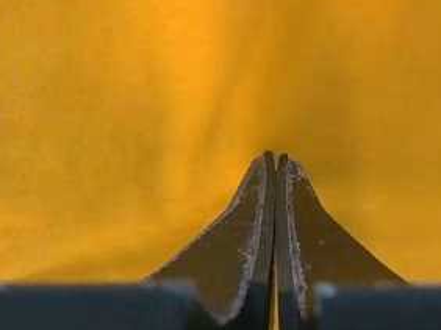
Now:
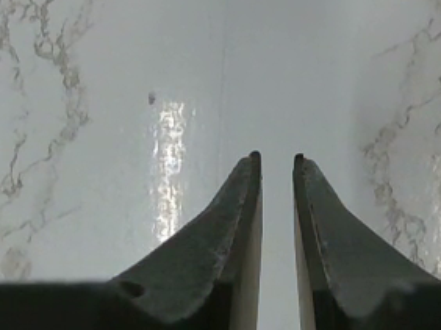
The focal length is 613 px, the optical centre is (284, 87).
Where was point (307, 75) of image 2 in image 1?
out of view
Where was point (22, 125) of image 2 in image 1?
out of view
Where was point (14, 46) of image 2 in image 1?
hidden
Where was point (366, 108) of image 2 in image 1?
out of view
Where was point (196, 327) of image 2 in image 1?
on the gripper
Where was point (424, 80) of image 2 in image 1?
out of view
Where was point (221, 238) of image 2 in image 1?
on the gripper
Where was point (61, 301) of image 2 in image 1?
on the gripper
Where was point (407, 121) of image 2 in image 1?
out of view
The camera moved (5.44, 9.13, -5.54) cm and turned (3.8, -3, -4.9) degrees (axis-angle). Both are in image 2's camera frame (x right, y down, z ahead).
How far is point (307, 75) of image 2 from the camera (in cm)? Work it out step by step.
Same point in image 1: out of view, so can't triangulate
Depth by eye: about 22.7 cm
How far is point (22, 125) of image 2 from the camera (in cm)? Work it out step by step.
Same point in image 1: out of view, so can't triangulate
Depth by eye: about 23.8 cm
